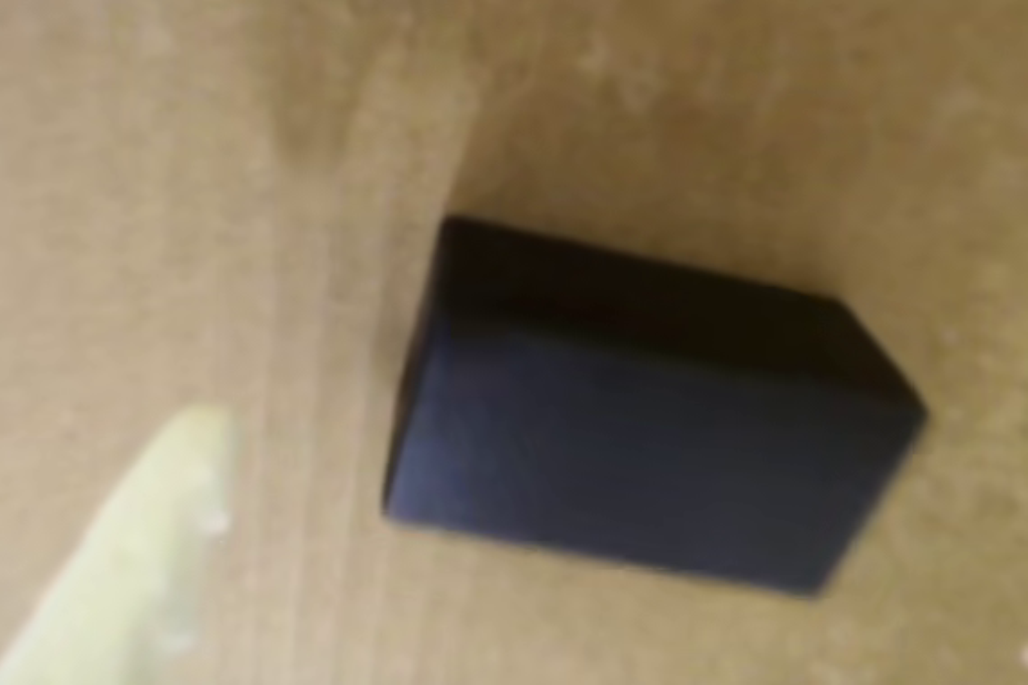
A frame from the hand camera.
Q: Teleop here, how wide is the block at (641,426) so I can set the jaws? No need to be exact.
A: I'd put it at 2 cm.
